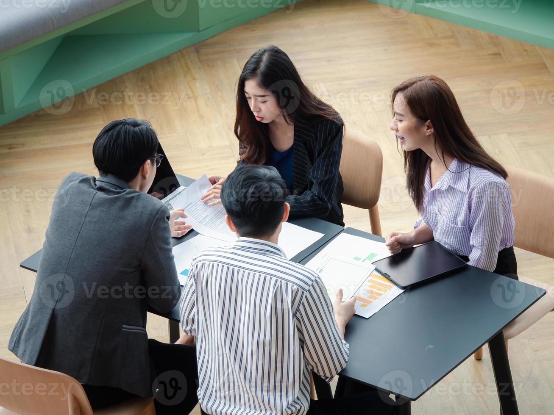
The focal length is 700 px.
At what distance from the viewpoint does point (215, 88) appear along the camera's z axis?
4.76m

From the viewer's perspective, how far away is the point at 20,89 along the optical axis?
4.51 metres

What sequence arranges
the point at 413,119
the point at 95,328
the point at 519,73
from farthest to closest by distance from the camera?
the point at 519,73
the point at 413,119
the point at 95,328

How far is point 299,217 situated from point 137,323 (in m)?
0.77

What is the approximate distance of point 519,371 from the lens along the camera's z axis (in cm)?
287

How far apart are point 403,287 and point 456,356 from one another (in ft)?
1.04

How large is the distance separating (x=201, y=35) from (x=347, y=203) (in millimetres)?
2618

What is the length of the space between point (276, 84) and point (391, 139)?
180cm

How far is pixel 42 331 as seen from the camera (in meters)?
2.02

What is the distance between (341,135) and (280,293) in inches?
46.3

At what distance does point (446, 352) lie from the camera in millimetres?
1961

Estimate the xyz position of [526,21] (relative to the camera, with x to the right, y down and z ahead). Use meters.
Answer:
(1.83, -1.37, 5.15)

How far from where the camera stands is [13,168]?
4137 mm

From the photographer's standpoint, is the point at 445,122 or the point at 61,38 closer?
the point at 445,122

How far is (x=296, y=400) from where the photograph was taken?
1819 mm

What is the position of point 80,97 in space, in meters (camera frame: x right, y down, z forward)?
(-1.31, -0.74, 4.69)

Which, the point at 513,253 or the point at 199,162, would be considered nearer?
the point at 513,253

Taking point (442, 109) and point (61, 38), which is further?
point (61, 38)

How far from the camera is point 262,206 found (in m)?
1.84

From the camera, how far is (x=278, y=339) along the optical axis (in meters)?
1.76

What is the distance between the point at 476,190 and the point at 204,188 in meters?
1.02

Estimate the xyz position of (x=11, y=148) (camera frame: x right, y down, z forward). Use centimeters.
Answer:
(-162, -36, 428)

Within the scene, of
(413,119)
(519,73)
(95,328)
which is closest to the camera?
(95,328)
